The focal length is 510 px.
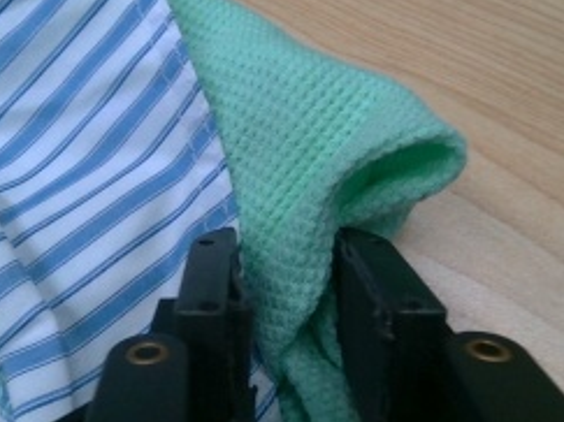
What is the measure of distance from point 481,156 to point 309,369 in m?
0.074

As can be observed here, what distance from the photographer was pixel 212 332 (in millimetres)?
68

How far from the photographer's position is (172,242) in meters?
0.098

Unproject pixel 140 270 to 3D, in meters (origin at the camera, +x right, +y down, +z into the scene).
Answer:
(-0.027, 0.011, 0.095)

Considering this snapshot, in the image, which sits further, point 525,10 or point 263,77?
point 525,10

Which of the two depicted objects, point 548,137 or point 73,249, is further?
point 548,137

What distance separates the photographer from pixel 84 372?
0.086 meters

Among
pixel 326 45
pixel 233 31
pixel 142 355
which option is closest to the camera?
pixel 142 355

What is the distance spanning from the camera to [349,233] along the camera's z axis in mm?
91

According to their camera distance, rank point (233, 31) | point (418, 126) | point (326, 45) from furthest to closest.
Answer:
point (326, 45) → point (233, 31) → point (418, 126)

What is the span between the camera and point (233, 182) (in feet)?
0.323

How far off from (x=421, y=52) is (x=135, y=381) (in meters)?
0.122

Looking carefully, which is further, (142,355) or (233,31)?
(233,31)

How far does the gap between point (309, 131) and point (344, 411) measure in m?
0.049

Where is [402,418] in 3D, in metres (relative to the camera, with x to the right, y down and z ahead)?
(0.017, 0.029, 0.070)

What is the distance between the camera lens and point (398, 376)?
6.9 centimetres

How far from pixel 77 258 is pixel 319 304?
0.047 meters

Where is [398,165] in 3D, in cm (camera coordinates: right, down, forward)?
(2.0, -0.8, 9.2)

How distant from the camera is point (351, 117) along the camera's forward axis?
0.090 m

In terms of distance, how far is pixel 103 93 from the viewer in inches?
4.08

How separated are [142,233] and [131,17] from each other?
56mm

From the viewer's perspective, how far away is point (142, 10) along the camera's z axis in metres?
0.119

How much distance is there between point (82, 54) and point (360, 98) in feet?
0.218
